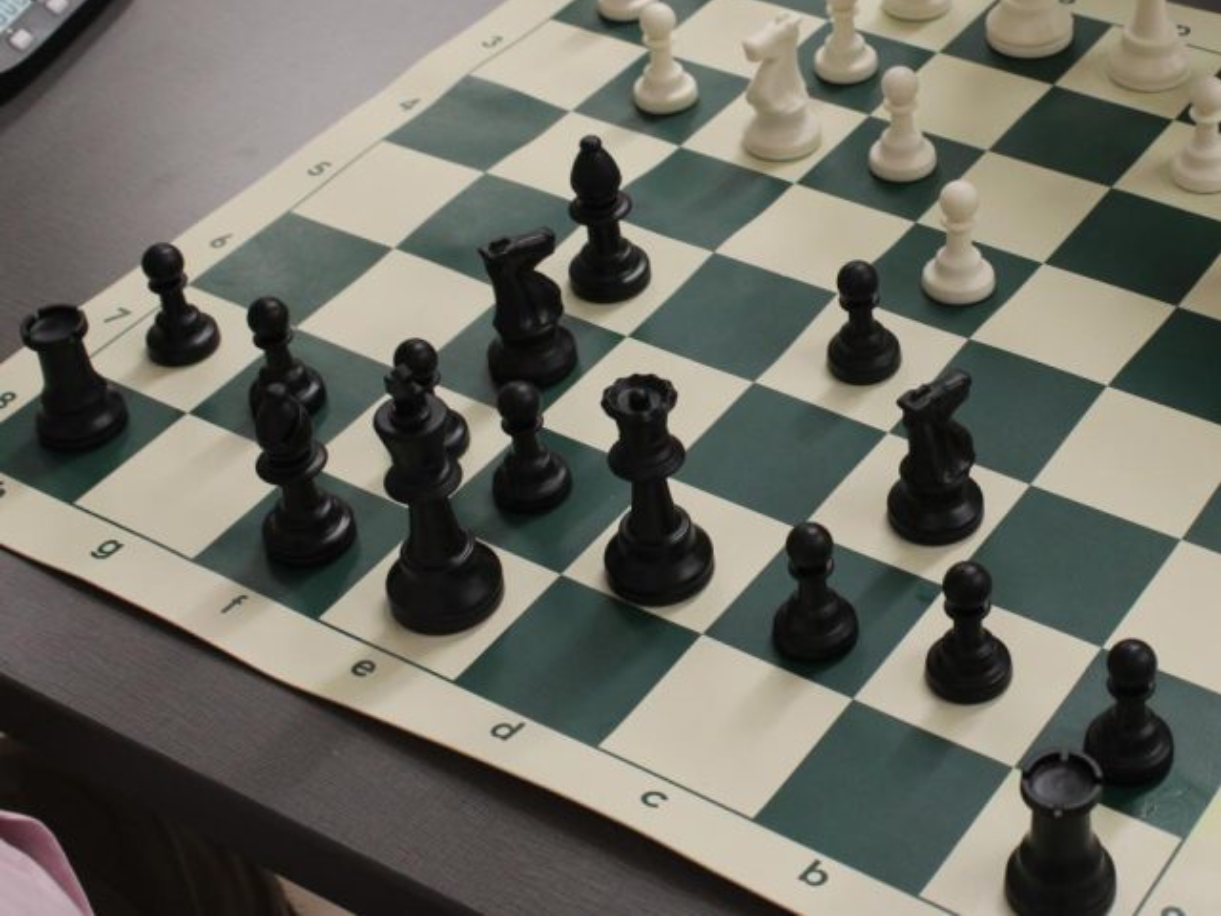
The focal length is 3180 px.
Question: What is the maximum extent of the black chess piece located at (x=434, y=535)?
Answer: 0.089 meters or so.

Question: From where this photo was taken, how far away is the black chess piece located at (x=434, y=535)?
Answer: It's 1.035 meters away.

